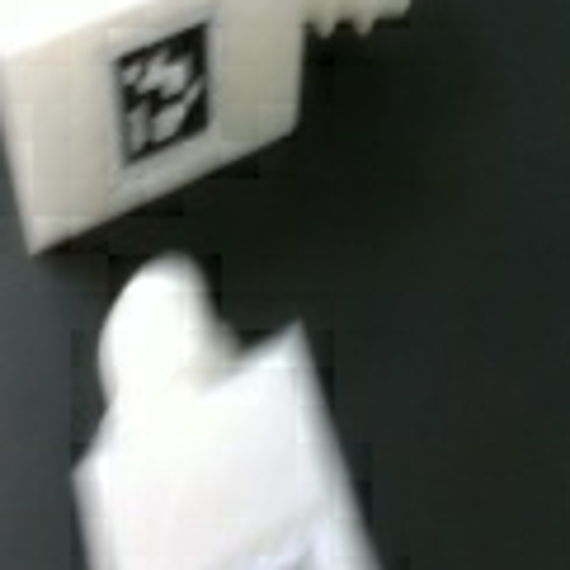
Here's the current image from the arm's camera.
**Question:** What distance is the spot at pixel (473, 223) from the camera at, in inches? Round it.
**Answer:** 7

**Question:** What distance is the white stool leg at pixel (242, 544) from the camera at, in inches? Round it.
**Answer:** 4

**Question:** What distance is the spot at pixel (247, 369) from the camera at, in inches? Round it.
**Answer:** 5

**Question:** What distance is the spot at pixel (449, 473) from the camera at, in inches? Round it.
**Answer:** 6

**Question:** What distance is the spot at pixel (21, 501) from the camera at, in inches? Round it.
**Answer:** 6

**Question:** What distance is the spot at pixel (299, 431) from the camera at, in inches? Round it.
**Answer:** 5

